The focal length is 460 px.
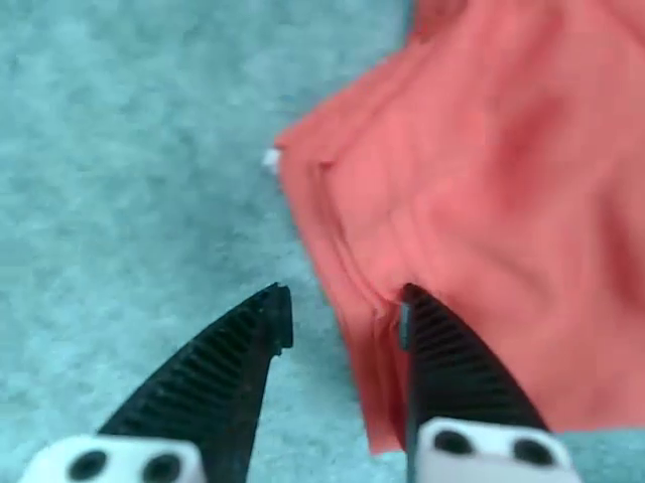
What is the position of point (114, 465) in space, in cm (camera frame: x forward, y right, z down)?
(7.3, -3.2, 3.6)

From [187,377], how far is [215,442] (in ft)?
0.056

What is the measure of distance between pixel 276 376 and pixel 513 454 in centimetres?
8.6

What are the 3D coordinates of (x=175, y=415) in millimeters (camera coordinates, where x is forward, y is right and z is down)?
(87, -27, 34)

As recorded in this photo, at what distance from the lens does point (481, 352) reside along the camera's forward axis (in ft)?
0.334

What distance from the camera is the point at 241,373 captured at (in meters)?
0.097

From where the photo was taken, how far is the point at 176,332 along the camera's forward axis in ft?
0.470

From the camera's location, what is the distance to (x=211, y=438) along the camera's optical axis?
8.3 centimetres

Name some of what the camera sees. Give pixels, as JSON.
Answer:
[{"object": "red shirt", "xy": [504, 201]}]

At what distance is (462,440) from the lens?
0.259 feet

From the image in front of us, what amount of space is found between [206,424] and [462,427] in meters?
0.046

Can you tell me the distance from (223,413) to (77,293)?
0.076m

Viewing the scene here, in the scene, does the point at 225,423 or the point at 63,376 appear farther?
the point at 63,376

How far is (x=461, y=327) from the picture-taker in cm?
10.9

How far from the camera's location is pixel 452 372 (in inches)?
3.80

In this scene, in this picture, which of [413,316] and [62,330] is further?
[62,330]

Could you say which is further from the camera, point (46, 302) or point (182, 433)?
point (46, 302)

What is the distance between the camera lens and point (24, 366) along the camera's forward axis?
0.156 metres
